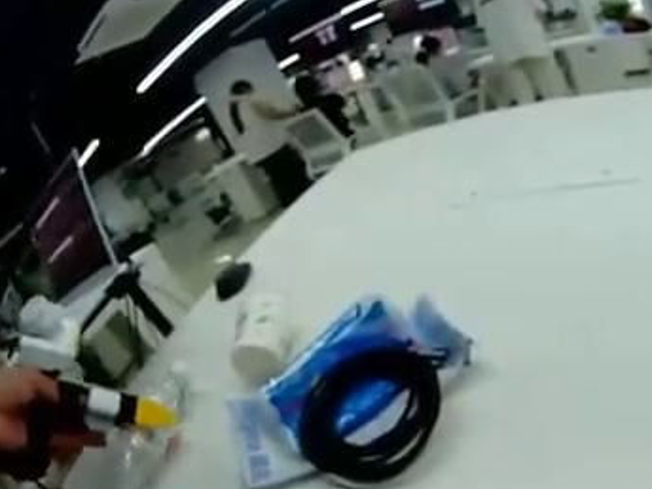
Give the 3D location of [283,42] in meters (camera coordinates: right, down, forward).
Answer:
(-0.608, -2.665, 4.761)

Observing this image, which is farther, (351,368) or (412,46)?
(412,46)

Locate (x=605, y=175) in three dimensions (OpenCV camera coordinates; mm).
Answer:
(368, -116, 445)

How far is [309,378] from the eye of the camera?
0.314 meters

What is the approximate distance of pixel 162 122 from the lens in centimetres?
497.2

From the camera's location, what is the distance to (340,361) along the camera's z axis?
1.036 feet

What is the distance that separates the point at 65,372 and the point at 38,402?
0.141ft

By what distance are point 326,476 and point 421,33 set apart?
344.9 centimetres

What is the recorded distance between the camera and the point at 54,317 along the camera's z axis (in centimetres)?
33.8

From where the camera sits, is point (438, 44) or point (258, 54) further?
point (258, 54)

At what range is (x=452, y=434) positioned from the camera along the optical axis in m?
0.237

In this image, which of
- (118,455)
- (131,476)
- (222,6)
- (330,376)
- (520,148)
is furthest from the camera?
(222,6)

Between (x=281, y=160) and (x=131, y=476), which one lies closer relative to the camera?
(x=131, y=476)

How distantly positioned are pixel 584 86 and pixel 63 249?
316.1 centimetres

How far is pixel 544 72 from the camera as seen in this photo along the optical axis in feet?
7.666

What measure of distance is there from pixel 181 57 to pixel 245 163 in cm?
223.4

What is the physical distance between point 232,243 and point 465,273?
3674 millimetres

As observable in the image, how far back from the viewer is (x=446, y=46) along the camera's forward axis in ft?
9.174

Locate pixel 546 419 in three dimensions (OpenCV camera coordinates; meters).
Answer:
(0.140, 0.107, 0.208)

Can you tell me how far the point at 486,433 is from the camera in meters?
0.225

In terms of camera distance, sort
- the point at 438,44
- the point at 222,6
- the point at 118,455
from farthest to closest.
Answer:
the point at 222,6 > the point at 438,44 > the point at 118,455

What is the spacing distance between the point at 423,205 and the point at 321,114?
2352 millimetres

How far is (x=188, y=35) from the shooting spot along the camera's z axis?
4.074 metres
